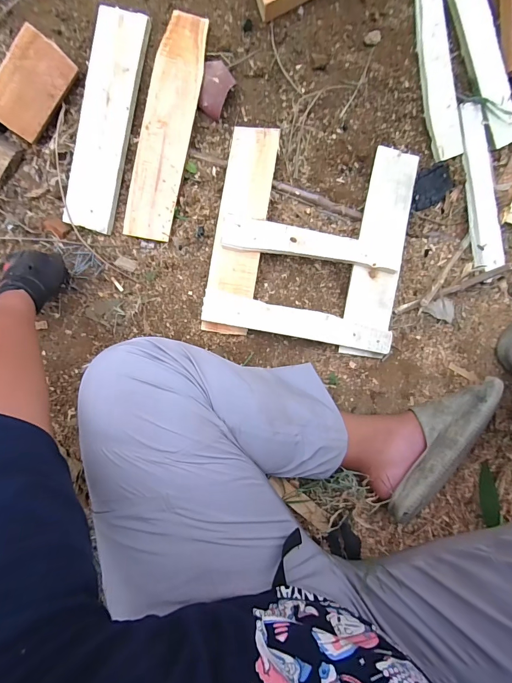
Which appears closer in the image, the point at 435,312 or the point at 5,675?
the point at 5,675

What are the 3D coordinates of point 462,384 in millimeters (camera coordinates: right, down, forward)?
(390, 81, 625)

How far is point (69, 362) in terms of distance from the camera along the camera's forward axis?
609mm

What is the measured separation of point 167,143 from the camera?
2.028 ft

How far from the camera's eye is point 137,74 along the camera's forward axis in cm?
61.6

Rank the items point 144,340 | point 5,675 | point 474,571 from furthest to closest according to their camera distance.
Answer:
point 144,340 → point 474,571 → point 5,675

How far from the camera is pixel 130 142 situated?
64.2cm

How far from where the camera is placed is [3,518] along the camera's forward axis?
0.24 metres

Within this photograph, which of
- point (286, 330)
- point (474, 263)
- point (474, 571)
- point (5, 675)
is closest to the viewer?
point (5, 675)

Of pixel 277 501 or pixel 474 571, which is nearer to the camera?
pixel 474 571

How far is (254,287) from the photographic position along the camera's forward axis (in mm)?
632

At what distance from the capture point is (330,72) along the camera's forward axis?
0.63m

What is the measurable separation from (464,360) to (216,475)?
527 millimetres

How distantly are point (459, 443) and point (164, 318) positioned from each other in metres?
0.54

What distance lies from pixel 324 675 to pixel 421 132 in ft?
2.71

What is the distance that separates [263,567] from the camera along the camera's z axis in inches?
15.53

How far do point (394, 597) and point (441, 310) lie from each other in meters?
0.49

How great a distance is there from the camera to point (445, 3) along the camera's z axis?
605mm

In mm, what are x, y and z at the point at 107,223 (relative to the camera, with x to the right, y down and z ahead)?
(-289, -230, 643)

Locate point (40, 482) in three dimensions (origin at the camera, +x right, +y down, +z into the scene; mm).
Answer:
(-180, 118, 277)

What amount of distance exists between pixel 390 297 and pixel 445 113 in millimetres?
369

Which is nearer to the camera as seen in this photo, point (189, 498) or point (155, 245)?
point (189, 498)

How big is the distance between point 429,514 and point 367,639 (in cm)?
35.6
